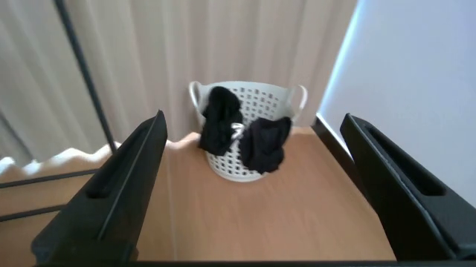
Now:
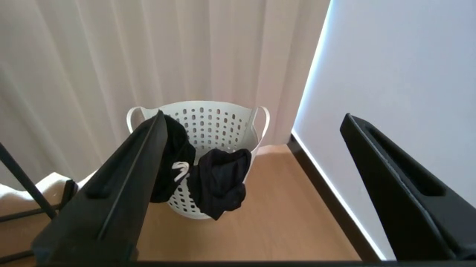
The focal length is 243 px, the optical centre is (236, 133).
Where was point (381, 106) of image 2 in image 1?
[403, 84]
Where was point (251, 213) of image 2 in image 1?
[283, 180]
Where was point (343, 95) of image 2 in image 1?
[369, 78]
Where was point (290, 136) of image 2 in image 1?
[315, 119]
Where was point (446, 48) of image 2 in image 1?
[459, 32]
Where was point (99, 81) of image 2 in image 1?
[167, 59]
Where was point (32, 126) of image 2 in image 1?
[109, 95]
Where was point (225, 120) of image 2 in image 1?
[262, 99]
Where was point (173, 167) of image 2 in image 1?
[232, 126]
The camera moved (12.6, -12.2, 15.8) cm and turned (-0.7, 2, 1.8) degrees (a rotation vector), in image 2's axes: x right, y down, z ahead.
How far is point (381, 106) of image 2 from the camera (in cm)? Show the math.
Match in image 1: (403, 84)
Lens distortion: small
Without the rotation = (403, 84) rotated by (0.7, -2, -1.8) degrees = (390, 77)
Parallax in y = 77 - 106 = -29 px
Pixels from centre = 77 - 133 = -56 px
Depth = (focal length * move down - pixels from centre * move ahead) / parallax = (243 * (-12.2) - (-56) * 15.8) / (-29) = (-2964.6 - (-884.8)) / (-29) = -2079.8 / (-29) = 71.7 cm
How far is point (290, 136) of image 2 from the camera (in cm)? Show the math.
Match in image 1: (315, 119)
Lens distortion: small
Without the rotation = (315, 119) rotated by (0.7, -2, -1.8) degrees = (305, 114)
Parallax in y = 114 - 136 = -22 px
Pixels from centre = 114 - 133 = -19 px
Depth = (focal length * move down - pixels from centre * move ahead) / parallax = (243 * (-12.2) - (-19) * 15.8) / (-22) = (-2964.6 - (-300.2)) / (-22) = -2664.4 / (-22) = 121.1 cm
